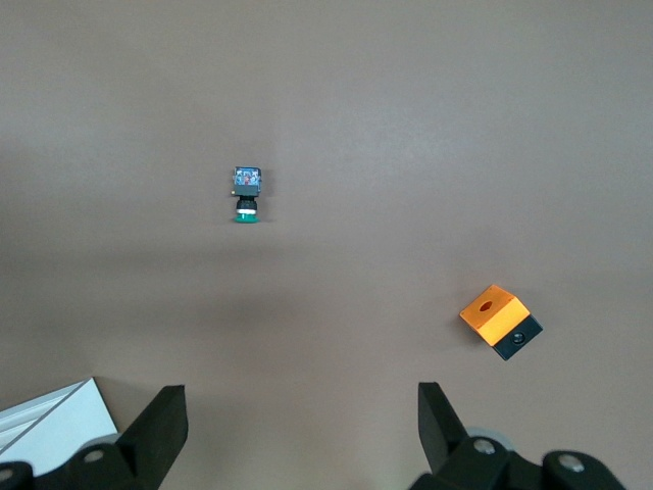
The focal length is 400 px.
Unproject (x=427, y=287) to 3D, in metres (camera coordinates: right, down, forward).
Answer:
(0.153, 0.064, 0.617)

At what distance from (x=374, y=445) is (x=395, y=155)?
473 millimetres

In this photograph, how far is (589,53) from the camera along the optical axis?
0.569 m

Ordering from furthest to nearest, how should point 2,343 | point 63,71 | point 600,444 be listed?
point 600,444 → point 2,343 → point 63,71

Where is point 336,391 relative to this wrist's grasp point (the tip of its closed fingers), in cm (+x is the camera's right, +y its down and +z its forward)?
(2.2, 17.5, 47.6)

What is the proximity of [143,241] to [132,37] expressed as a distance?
0.960 feet

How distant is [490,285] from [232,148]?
447mm

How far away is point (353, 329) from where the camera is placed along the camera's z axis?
62.5cm

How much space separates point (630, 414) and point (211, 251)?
738mm

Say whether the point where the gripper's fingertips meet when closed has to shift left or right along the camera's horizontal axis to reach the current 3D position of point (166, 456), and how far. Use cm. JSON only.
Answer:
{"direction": "left", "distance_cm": 4.3}

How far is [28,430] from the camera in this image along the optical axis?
1.561 ft

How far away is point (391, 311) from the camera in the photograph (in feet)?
2.040

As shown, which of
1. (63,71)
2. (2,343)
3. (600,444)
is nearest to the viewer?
(63,71)

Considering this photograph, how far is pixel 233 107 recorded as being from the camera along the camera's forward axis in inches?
22.52

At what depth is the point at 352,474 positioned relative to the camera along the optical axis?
2.175 feet

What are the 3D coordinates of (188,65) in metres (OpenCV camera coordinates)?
(-0.202, -0.259, 0.562)

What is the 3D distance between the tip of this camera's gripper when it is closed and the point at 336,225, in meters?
0.446

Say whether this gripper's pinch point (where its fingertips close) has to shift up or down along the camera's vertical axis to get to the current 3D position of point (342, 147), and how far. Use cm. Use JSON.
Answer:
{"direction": "up", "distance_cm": 20.6}

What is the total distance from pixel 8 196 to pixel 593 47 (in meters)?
0.888

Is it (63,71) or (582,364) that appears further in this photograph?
(582,364)

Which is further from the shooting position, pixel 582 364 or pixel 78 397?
pixel 582 364

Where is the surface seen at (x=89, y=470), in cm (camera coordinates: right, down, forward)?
(-6.0, 5.6, 9.8)

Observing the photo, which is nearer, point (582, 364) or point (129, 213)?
point (129, 213)

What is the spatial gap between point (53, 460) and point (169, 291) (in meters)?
0.254

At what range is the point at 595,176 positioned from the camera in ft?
1.955

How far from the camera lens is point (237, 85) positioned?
567 mm

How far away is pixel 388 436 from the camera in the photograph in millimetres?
654
